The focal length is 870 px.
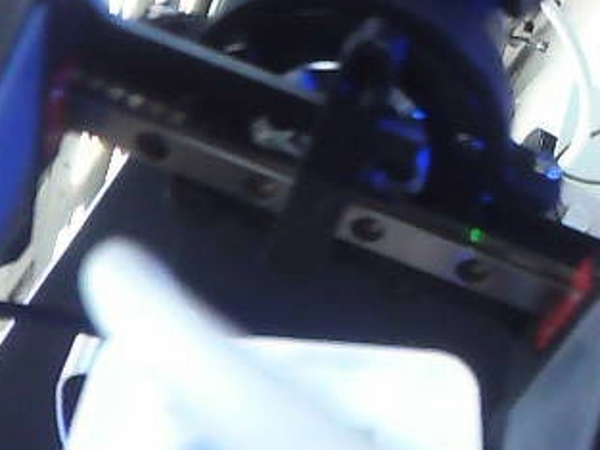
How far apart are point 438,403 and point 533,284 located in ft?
0.18

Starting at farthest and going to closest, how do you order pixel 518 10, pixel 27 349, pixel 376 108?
pixel 27 349 → pixel 518 10 → pixel 376 108

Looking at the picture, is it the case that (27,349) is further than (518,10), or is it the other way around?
(27,349)

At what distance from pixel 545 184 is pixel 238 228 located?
6.0cm

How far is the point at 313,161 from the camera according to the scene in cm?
14.3

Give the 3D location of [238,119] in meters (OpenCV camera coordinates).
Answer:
(-0.011, -0.018, 0.151)

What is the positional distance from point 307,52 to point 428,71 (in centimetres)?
2.4

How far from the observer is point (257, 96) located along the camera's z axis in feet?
0.48

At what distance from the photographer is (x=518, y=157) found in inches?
6.36

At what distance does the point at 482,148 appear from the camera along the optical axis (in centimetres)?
15.6

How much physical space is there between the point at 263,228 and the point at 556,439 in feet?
0.24

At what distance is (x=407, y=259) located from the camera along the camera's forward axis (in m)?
0.15

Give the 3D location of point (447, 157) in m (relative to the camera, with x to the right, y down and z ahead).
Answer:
(0.027, -0.012, 0.156)

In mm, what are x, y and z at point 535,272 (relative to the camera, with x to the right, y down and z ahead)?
(40, 8, 146)

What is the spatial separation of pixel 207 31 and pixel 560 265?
77mm

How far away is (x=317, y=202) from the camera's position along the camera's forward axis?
14.6 centimetres

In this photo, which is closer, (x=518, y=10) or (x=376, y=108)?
(x=376, y=108)

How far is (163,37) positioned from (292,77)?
0.03 m

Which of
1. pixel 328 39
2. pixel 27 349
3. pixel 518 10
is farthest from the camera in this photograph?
pixel 27 349

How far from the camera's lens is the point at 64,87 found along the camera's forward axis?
139 mm

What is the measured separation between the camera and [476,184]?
15.6 cm

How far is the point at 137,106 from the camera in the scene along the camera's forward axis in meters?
0.15
